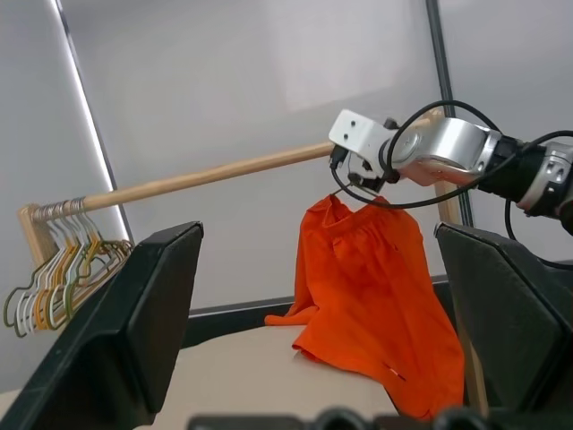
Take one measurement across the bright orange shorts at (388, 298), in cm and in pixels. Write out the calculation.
True size ≈ 23.4 cm
Opposite edges: (347, 370), (423, 239)
Size in the image = √((423 − 347)² + (370 − 239)²) = 151 px
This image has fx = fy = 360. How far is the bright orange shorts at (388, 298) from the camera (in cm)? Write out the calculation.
Distance = focal length × true size / size in the image = 360 × 23.4 / 151 = 55.8 cm
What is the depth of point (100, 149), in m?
1.31
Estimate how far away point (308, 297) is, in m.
0.70
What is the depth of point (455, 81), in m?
1.04
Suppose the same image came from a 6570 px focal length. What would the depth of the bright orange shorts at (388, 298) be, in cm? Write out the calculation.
Distance = focal length × true size / size in the image = 6570 × 23.4 / 151 = 1018.1 cm
